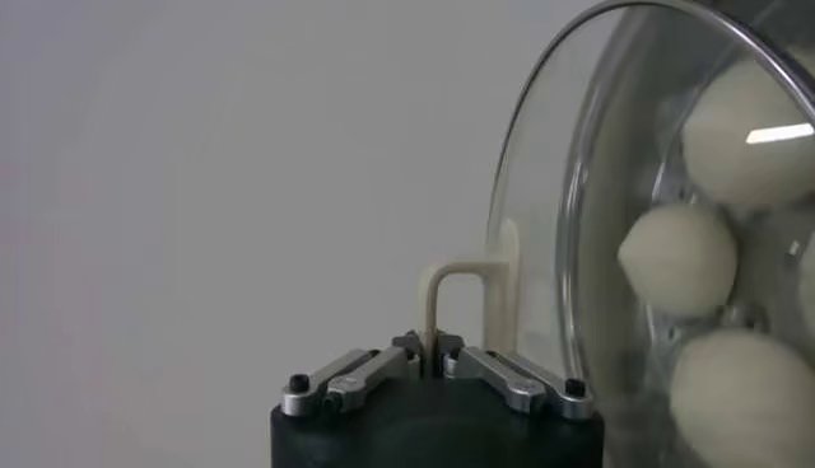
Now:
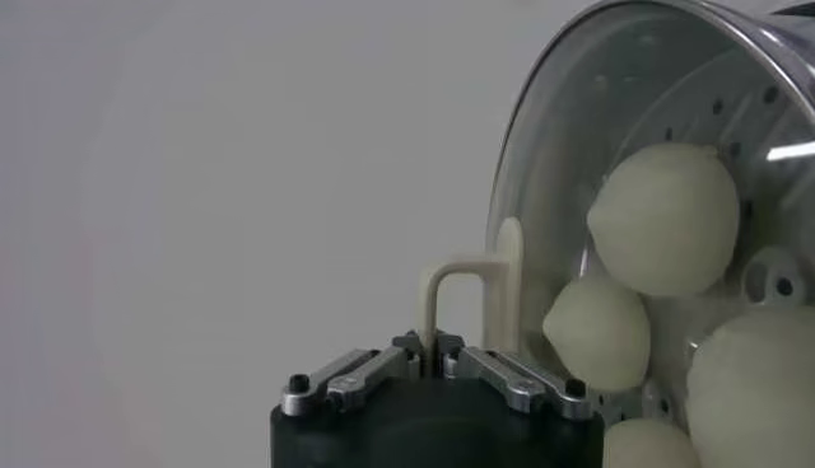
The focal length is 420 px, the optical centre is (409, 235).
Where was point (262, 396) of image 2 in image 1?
[315, 343]
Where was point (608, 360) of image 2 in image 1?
[693, 275]
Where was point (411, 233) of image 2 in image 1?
[465, 189]
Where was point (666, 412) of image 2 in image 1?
[750, 330]
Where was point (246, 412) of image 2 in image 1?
[298, 359]
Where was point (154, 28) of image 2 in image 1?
out of view
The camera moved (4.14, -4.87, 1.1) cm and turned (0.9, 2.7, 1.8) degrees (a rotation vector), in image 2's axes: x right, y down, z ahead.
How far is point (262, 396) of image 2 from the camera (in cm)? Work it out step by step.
Same point in image 1: (315, 343)
Lens distortion: small
Without the rotation = (315, 343) rotated by (-0.9, -2.7, -1.8) degrees = (297, 355)
Shift in y = 355 - 396 = -41 px
Pixels from centre = 355 - 235 = 120 px
Depth = (focal length * move down - pixels from centre * move ahead) / shift = (420 * (-4.87) - 120 * 1.1) / (-41) = (-2045.4 - 132) / (-41) = -2177.4 / (-41) = 53.1 cm
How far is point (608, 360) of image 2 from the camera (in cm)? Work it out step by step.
Same point in image 1: (693, 275)
Lens distortion: small
Without the rotation = (693, 275) rotated by (-0.9, -2.7, -1.8) degrees = (667, 272)
Shift in y = 272 - 360 = -88 px
Pixels from centre = 272 - 235 = 37 px
Depth = (focal length * move down - pixels from centre * move ahead) / shift = (420 * (-4.87) - 37 * 1.1) / (-88) = (-2045.4 - 40.7) / (-88) = -2086.1 / (-88) = 23.7 cm
